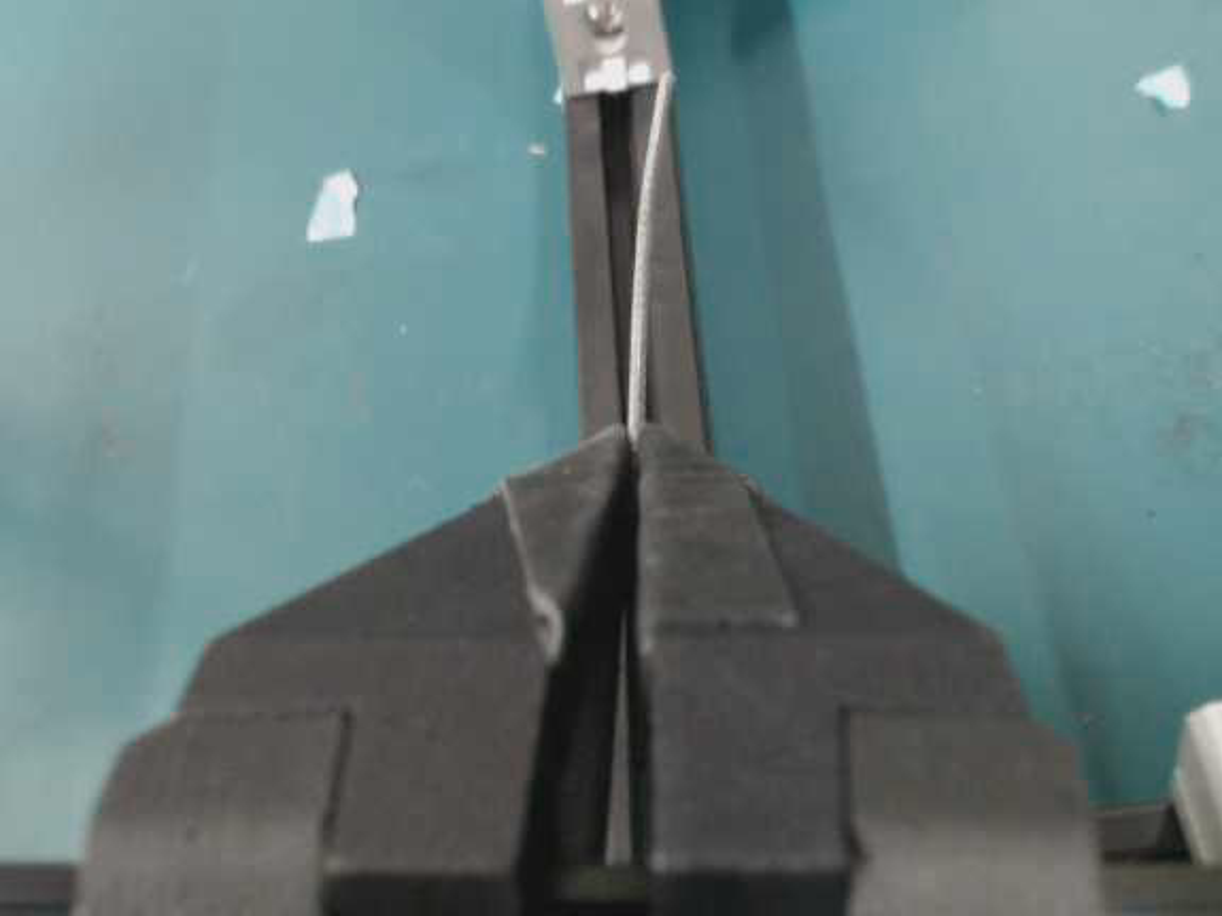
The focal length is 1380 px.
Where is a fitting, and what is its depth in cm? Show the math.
Position in the image: (606, 22)
Endpoints: (549, 32), (659, 10)
Size in the image = √((659 - 549)² + (32 - 10)²) = 112 px
True size ≈ 2.0 cm
Distance from the camera = focal length · true size / size in the image = 1380 · 2.0 / 112 = 24.6 cm
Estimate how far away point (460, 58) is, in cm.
32.3
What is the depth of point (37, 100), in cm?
33.7
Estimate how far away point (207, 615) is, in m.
0.249
